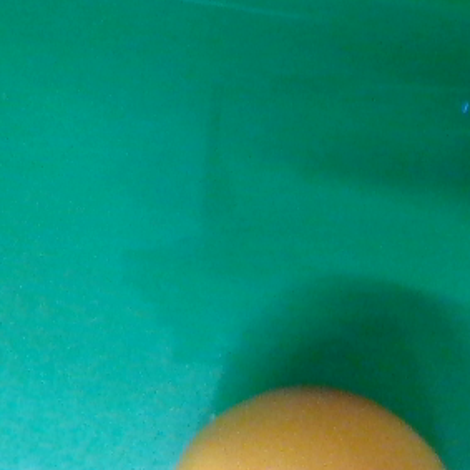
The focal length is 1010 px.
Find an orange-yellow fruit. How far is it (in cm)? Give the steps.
Pixel: (294, 439)
Edge pixels: (195, 440), (422, 440)
Apparent size = 422 - 195 = 227 px
Real size: about 4.2 cm
Distance = focal length * real size / apparent size = 1010 * 4.2 / 227 = 18.7 cm
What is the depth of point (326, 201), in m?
0.215
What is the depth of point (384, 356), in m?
0.215
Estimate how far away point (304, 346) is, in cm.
21.5
